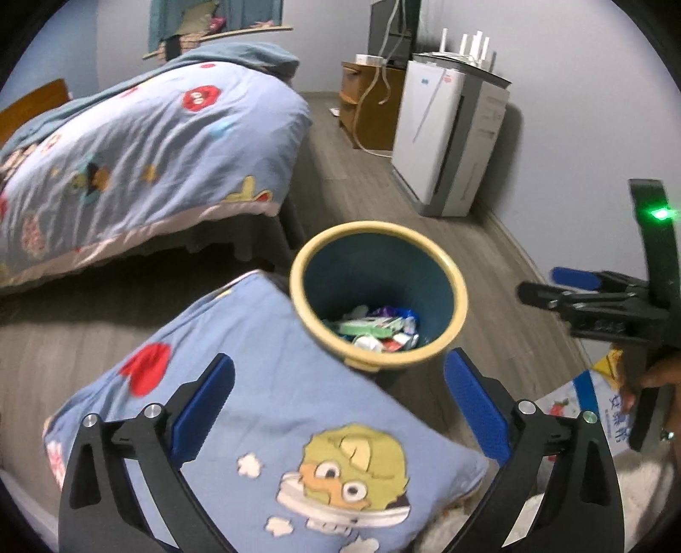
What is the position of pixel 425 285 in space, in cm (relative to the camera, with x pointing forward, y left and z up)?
(45.9, -15.3, -0.8)

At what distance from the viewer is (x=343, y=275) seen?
19.21 inches

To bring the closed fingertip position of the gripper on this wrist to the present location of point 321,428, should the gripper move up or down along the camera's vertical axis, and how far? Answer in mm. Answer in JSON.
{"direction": "down", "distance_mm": 129}

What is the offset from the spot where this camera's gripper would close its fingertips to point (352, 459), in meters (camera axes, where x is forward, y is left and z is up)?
(0.108, -0.013, -0.160)

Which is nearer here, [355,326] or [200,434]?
[200,434]

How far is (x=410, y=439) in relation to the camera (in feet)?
0.831

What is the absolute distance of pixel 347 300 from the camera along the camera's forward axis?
0.557 metres

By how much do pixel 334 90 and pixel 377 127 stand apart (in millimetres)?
1696

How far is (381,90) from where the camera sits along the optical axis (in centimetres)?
104.8

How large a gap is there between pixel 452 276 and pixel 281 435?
33.1cm

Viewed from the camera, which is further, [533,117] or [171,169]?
[533,117]

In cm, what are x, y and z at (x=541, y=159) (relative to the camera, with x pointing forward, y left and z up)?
(59.0, -64.4, 39.1)

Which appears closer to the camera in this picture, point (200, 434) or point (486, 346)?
point (200, 434)

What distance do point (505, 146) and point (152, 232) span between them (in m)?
1.094

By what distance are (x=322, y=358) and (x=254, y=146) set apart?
12.25 inches

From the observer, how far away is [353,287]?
53.0 cm

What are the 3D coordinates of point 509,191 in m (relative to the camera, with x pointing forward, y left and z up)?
(0.777, -0.617, 0.328)

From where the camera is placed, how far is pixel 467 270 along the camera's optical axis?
0.778 meters

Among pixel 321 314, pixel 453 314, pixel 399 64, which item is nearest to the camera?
pixel 453 314

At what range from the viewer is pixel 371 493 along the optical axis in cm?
21.1

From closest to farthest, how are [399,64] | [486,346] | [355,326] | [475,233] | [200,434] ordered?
[200,434] < [355,326] < [486,346] < [475,233] < [399,64]

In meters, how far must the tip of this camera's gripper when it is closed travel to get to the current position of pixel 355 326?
0.343

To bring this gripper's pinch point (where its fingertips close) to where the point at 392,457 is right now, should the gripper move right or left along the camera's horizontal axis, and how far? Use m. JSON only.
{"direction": "right", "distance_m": 0.058}

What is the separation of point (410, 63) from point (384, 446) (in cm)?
116.6

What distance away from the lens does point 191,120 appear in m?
0.334

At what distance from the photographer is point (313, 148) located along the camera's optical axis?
1.292m

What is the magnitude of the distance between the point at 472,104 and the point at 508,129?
21.7cm
